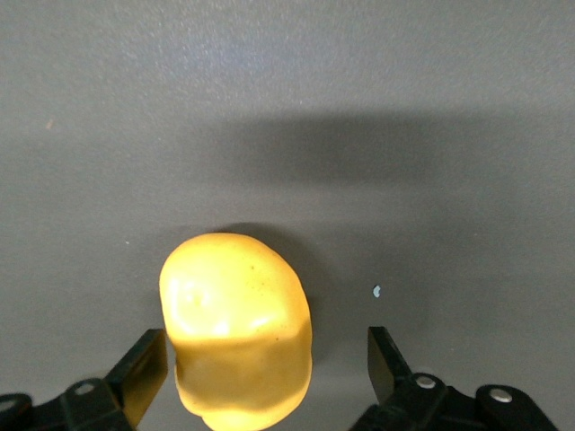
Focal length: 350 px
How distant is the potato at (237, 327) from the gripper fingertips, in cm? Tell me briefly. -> About 4.2 cm from the potato at (237, 327).
